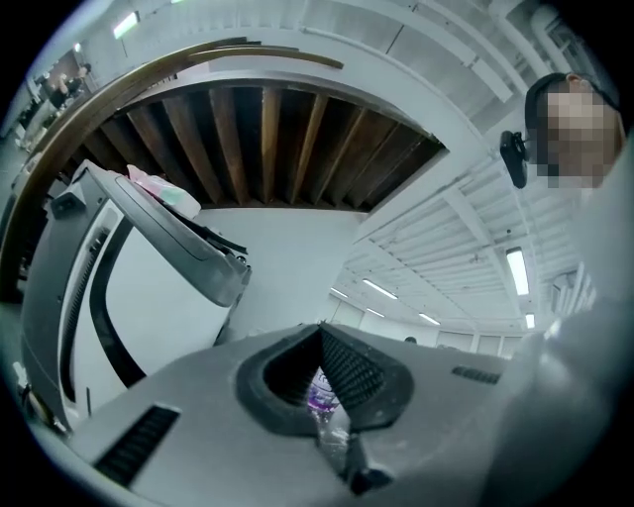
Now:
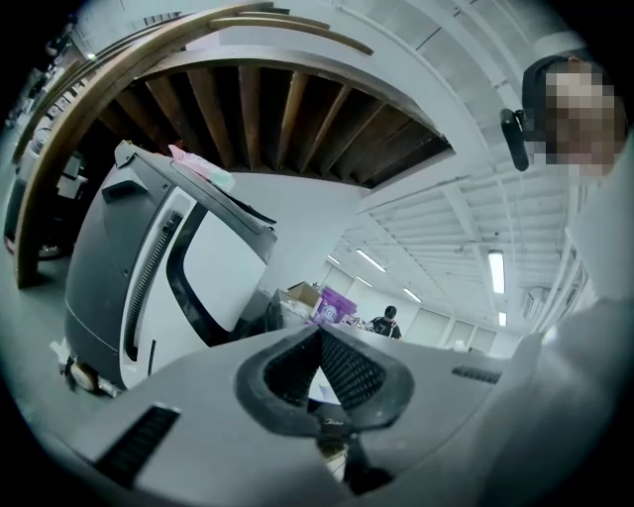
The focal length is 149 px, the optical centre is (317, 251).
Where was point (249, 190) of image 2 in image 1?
[239, 227]
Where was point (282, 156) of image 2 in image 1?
[270, 187]
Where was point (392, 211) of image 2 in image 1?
[394, 232]
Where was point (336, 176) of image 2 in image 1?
[329, 203]
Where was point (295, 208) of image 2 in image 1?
[289, 240]
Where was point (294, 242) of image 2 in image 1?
[290, 277]
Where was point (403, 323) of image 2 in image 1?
hidden
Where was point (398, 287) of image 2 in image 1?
[413, 313]
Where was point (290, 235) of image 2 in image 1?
[285, 270]
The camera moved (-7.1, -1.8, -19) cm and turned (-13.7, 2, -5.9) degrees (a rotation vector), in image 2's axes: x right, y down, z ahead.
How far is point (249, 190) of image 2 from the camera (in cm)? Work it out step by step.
In image 1: (239, 227)
Lens distortion: too large to triangulate
Depth ≈ 150.1 cm
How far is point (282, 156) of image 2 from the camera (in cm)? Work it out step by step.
In image 1: (270, 187)
Lens distortion: too large to triangulate
Depth ≈ 136.9 cm
